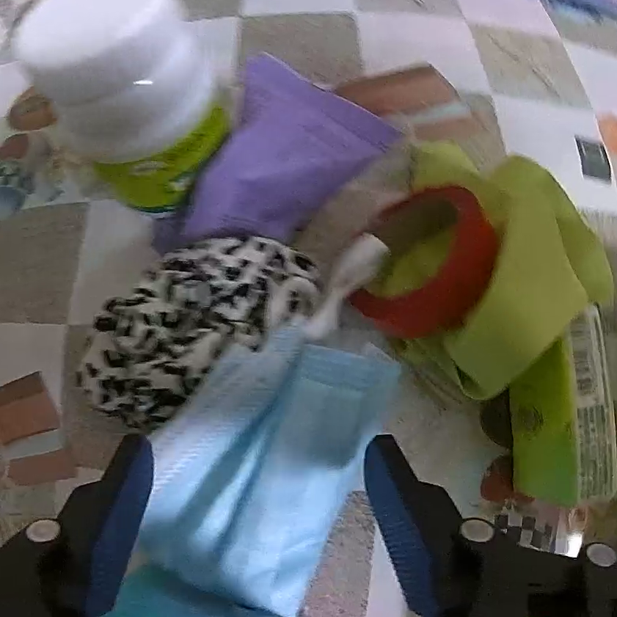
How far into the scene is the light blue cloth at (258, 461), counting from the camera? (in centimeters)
12.9 centimeters
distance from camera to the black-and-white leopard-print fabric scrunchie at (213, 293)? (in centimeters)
13.9 centimeters
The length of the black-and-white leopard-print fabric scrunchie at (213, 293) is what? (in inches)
3.4 inches
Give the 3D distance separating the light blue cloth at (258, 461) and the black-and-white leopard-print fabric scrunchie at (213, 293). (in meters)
0.053 meters
